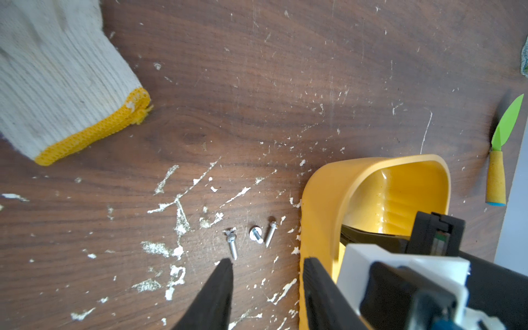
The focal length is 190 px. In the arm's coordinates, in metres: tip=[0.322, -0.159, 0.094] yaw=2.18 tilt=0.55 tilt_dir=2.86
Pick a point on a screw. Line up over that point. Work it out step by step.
Screw: pixel (272, 223)
Going straight down, the gripper lands at: (227, 210)
Error right in the picture ≈ 0.043 m
Error up in the picture ≈ -0.018 m
Picture right, in the arm's axes = (cos(yaw), sin(yaw)) = (cos(2.18), sin(2.18)) = (-0.572, 0.820)
Picture up, in the arm's axes = (-sin(yaw), cos(yaw)) = (-0.820, -0.572)
Move = error right * picture right + error up * picture up = 0.043 * (-0.572, 0.820) + (-0.018) * (-0.820, -0.572) = (-0.010, 0.046) m
Goal = tip + move = (0.322, -0.159) + (-0.010, 0.046) = (0.312, -0.113) m
Length of the move = sqrt((-0.010)^2 + 0.046^2) = 0.047 m
Lined up already (within 0.02 m)? 0.047 >= 0.02, so no
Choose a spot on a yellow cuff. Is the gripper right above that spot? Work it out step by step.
Yellow cuff: pixel (132, 112)
Going straight down, the gripper lands at: (227, 210)
Error right in the picture ≈ -0.063 m
Error up in the picture ≈ 0.077 m
Picture right, in the arm's axes = (cos(yaw), sin(yaw)) = (cos(2.18), sin(2.18)) = (-0.572, 0.820)
Picture up, in the arm's axes = (-sin(yaw), cos(yaw)) = (-0.820, -0.572)
Move = error right * picture right + error up * picture up = -0.063 * (-0.572, 0.820) + 0.077 * (-0.820, -0.572) = (-0.027, -0.096) m
Goal = tip + move = (0.322, -0.159) + (-0.027, -0.096) = (0.295, -0.255) m
Length of the move = sqrt((-0.027)^2 + (-0.096)^2) = 0.100 m
Lined up (within 0.02 m)? 0.100 >= 0.02, so no
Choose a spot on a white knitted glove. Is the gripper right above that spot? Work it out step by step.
White knitted glove: pixel (74, 95)
Going straight down, the gripper lands at: (227, 210)
Error right in the picture ≈ -0.091 m
Error up in the picture ≈ 0.086 m
Picture right, in the arm's axes = (cos(yaw), sin(yaw)) = (cos(2.18), sin(2.18)) = (-0.572, 0.820)
Picture up, in the arm's axes = (-sin(yaw), cos(yaw)) = (-0.820, -0.572)
Move = error right * picture right + error up * picture up = -0.091 * (-0.572, 0.820) + 0.086 * (-0.820, -0.572) = (-0.018, -0.124) m
Goal = tip + move = (0.322, -0.159) + (-0.018, -0.124) = (0.304, -0.283) m
Length of the move = sqrt((-0.018)^2 + (-0.124)^2) = 0.125 m
Lined up (within 0.02 m)? 0.125 >= 0.02, so no
